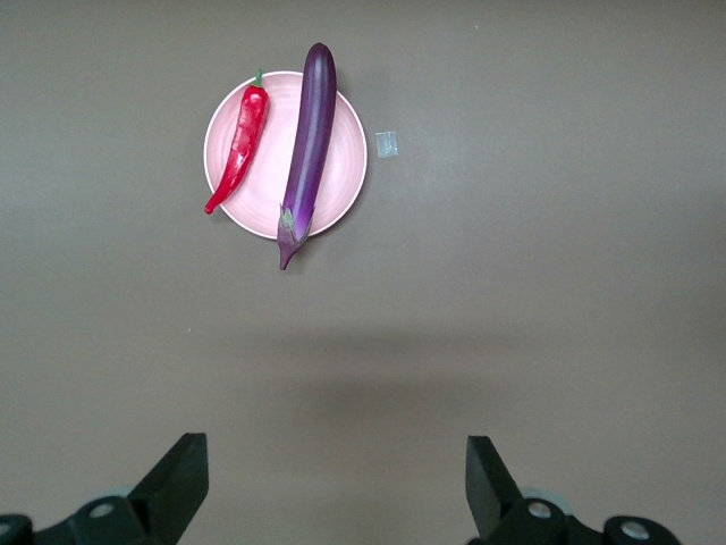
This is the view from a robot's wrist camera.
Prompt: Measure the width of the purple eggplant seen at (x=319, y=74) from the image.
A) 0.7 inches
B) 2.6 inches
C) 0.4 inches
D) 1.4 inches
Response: D) 1.4 inches

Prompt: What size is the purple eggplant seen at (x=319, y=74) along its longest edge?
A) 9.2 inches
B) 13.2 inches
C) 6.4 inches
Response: A) 9.2 inches

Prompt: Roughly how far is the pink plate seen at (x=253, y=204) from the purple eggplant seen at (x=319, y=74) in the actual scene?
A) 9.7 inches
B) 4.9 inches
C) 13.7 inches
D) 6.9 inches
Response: D) 6.9 inches

